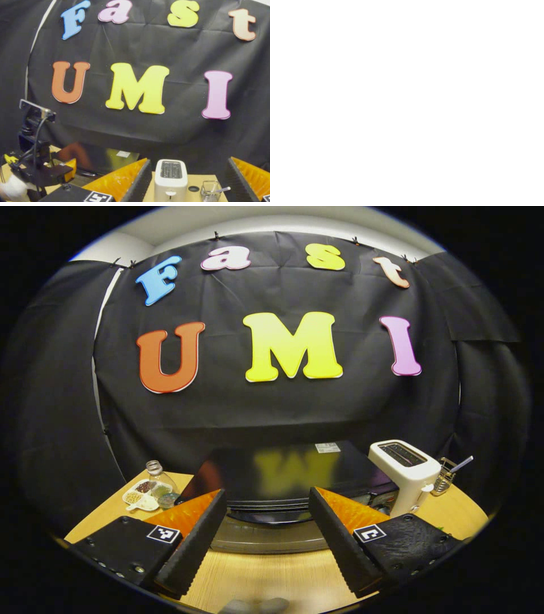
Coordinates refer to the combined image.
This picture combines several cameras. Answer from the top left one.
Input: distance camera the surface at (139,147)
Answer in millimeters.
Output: 882 millimeters.
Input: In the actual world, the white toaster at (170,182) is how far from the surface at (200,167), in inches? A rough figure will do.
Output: 17 inches.
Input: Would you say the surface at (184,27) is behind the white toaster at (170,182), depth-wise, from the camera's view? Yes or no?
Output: Yes.
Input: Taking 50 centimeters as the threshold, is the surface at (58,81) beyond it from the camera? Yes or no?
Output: Yes.
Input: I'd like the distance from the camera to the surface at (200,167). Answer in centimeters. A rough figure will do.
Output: 79 centimeters.
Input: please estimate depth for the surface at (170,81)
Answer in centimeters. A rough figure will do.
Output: 84 centimeters.
